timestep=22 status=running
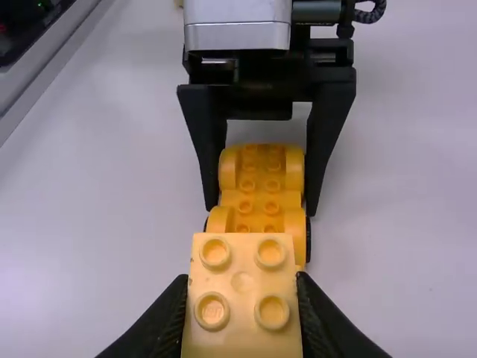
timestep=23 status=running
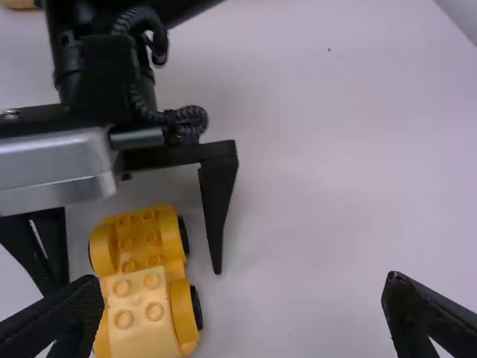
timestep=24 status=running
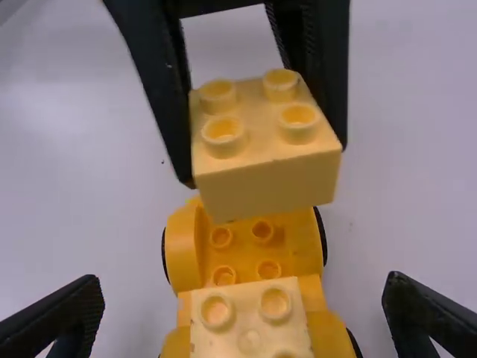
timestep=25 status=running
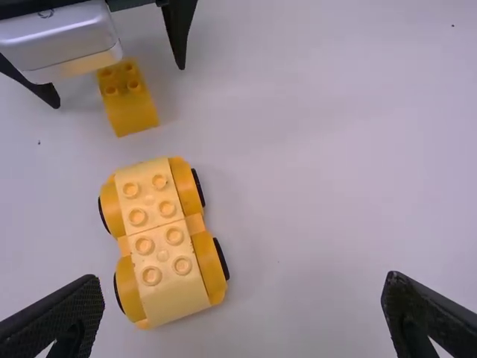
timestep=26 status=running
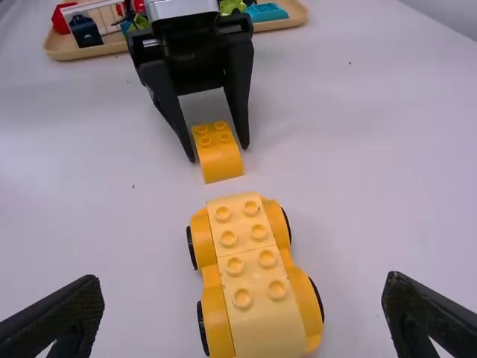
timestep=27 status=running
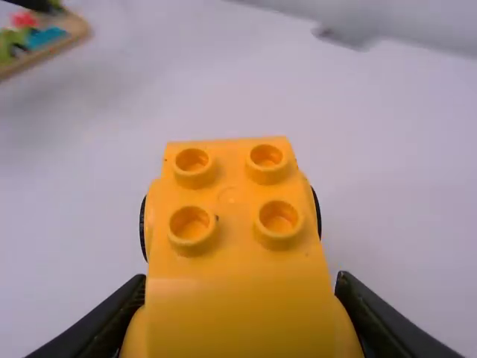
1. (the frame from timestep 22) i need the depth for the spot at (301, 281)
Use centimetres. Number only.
8.4
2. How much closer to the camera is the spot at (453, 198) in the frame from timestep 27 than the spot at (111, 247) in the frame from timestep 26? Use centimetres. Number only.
2.6
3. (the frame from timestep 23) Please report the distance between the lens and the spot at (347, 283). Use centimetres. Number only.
20.4
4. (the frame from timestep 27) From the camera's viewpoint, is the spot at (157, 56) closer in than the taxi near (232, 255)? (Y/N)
N
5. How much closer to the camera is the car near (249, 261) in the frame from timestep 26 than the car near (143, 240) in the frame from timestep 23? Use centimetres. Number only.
4.5
